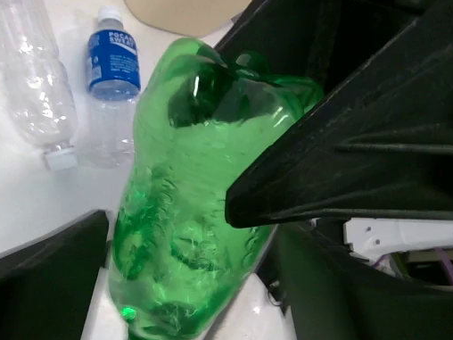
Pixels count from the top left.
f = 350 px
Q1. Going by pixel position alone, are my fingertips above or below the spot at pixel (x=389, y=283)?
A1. Above.

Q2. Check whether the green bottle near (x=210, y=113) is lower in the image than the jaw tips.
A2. No.

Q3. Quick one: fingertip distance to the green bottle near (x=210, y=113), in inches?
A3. ~2.4 inches.

